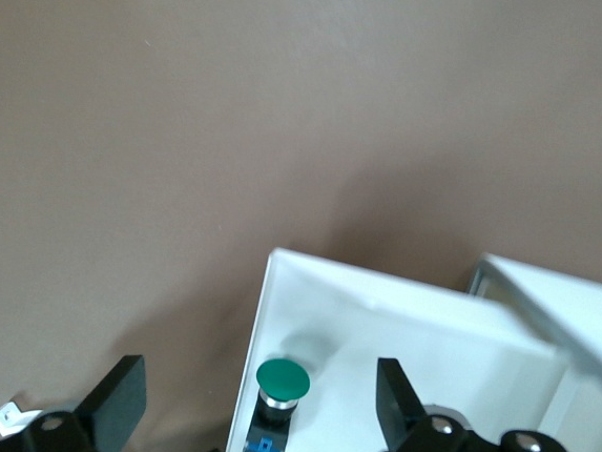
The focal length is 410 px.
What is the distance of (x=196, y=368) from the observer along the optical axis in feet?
1.338

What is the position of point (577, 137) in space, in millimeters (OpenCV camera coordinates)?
(222, -71, 328)

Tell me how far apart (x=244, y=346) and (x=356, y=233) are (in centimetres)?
15.7

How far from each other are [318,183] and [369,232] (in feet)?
0.205

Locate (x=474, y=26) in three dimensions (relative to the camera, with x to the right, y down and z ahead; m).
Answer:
(0.134, -0.154, 0.312)

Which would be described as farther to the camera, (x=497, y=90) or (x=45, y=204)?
(x=45, y=204)

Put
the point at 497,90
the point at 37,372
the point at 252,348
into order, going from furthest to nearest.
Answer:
the point at 37,372 > the point at 497,90 > the point at 252,348

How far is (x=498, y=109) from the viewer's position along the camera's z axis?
32.7cm

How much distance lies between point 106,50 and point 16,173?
0.477 ft

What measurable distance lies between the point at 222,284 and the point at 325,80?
20.4 centimetres

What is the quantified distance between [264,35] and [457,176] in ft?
0.645

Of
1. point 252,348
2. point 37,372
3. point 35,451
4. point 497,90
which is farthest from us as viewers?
point 37,372

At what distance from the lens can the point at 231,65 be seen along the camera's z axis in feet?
1.089

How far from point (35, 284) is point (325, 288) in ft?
1.003

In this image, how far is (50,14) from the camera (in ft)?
1.083

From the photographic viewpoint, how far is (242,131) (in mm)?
345

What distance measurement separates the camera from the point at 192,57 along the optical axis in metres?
0.332

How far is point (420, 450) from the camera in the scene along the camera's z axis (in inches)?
3.84

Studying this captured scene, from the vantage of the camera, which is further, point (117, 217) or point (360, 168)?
point (117, 217)

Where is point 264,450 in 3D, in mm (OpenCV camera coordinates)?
(-26, 159, 287)

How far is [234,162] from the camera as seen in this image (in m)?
0.352

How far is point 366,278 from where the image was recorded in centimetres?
29.7

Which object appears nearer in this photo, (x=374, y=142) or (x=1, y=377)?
(x=374, y=142)
